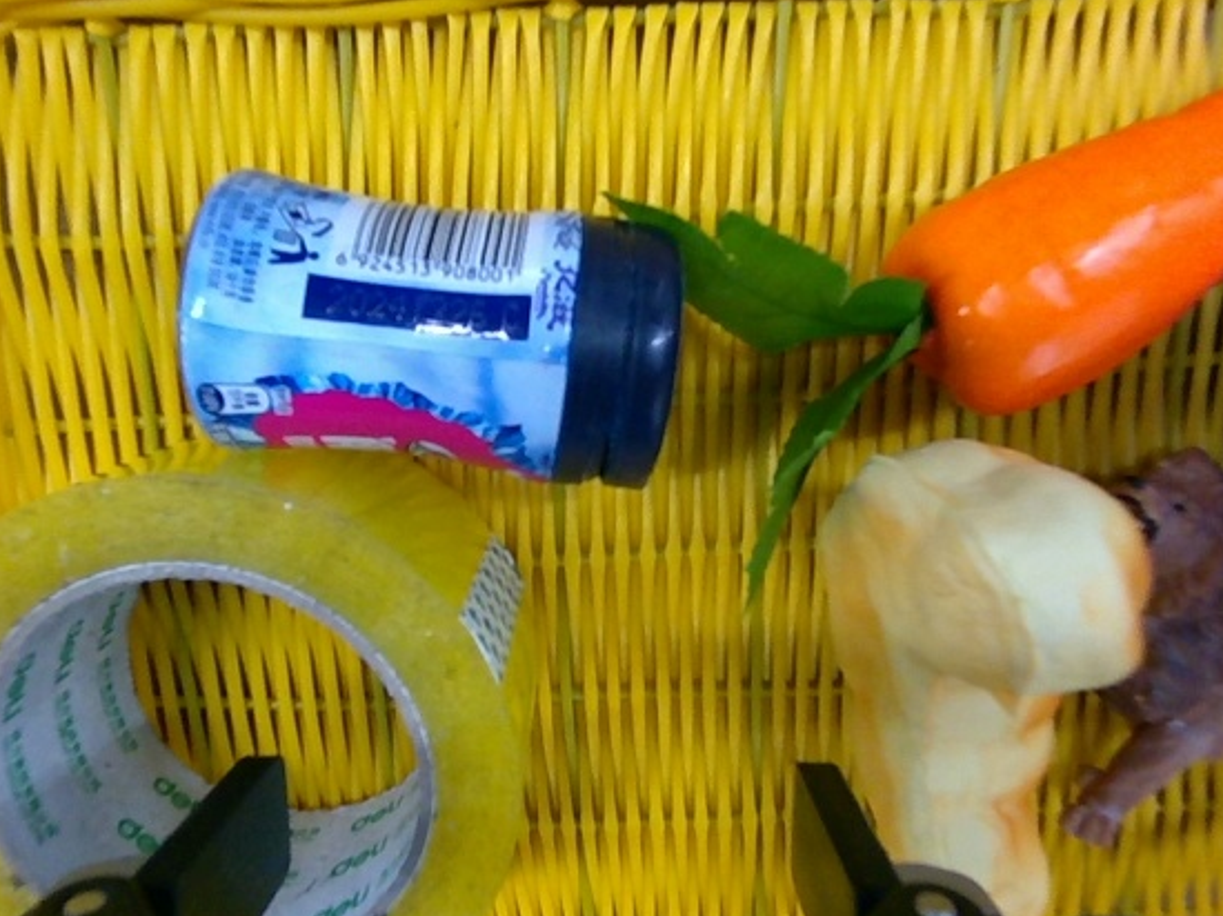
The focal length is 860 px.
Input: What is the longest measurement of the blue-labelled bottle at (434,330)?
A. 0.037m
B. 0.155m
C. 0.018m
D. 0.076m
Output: D.
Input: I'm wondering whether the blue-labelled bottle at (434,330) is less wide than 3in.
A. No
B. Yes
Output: B.
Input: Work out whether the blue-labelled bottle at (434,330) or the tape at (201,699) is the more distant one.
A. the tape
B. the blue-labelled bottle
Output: A.
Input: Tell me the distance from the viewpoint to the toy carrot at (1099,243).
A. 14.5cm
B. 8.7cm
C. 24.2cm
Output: A.
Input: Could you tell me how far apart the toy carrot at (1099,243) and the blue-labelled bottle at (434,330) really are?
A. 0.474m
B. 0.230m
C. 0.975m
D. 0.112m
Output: D.
